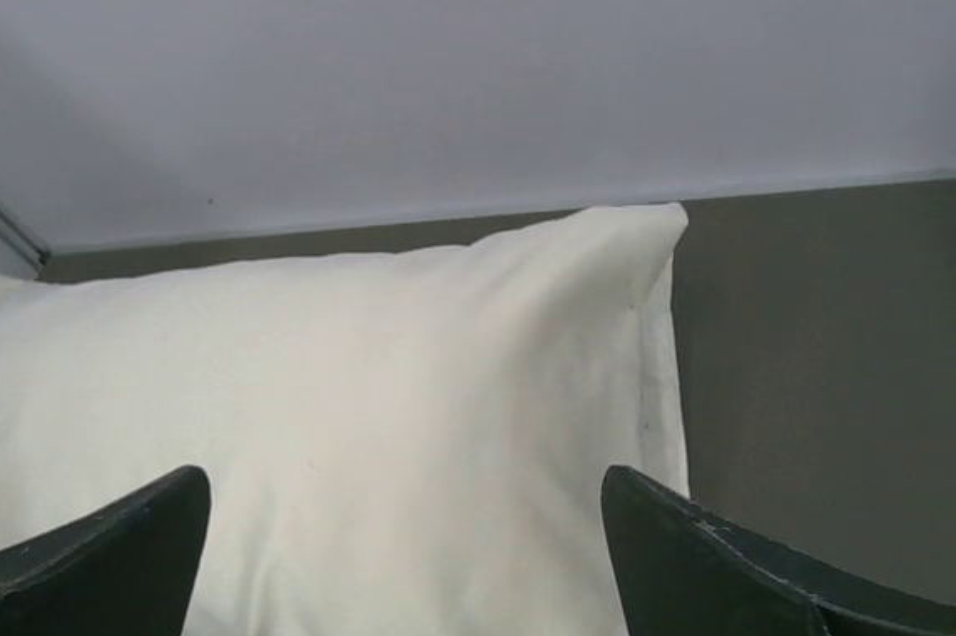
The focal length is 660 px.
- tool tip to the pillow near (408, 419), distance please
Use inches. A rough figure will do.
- The fingertips are 10 in from the pillow near (408, 419).
